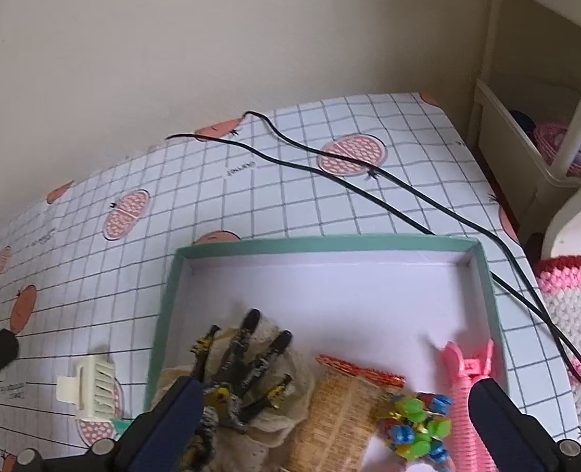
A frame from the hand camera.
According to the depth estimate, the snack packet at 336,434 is 0.150 m from the camera.
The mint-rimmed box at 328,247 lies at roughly 0.233 m from the camera.
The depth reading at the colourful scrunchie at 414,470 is 0.146 m.
